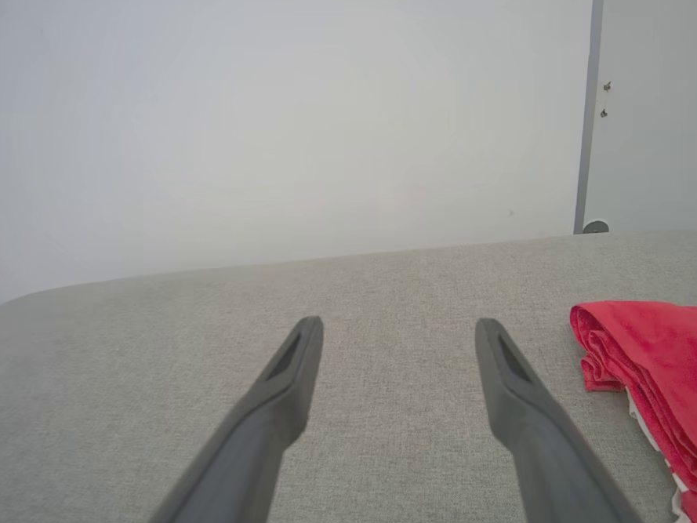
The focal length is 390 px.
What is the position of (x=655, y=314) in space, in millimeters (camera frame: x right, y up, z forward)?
(198, -33, 225)

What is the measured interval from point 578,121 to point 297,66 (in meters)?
0.410

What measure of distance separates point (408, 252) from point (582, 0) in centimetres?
38.9

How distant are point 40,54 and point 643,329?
2.852ft

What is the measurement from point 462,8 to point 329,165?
0.286 metres

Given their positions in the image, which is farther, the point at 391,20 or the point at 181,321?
the point at 391,20

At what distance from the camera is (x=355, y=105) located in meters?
0.595

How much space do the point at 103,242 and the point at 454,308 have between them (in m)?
0.765

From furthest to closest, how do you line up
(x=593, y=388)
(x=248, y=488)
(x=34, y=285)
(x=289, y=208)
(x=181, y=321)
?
(x=34, y=285) > (x=289, y=208) > (x=181, y=321) > (x=593, y=388) > (x=248, y=488)

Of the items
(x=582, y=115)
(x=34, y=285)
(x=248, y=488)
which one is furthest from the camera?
(x=34, y=285)

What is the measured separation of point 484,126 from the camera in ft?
1.854

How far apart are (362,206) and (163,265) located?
433mm

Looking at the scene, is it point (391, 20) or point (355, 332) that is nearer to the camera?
point (355, 332)

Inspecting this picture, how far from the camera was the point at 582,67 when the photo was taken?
500 millimetres

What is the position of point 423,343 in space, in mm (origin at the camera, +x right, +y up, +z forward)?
(60, -64, 298)

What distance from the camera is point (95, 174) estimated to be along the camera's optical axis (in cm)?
75.2

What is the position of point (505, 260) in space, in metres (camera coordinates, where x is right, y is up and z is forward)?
(0.166, 0.002, 0.395)

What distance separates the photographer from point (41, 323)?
0.512 meters

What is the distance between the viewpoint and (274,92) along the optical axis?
61.2 centimetres

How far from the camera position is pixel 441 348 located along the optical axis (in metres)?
0.289

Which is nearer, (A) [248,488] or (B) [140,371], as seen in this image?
(A) [248,488]

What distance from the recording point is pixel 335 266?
18.28 inches

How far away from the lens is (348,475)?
0.221 meters
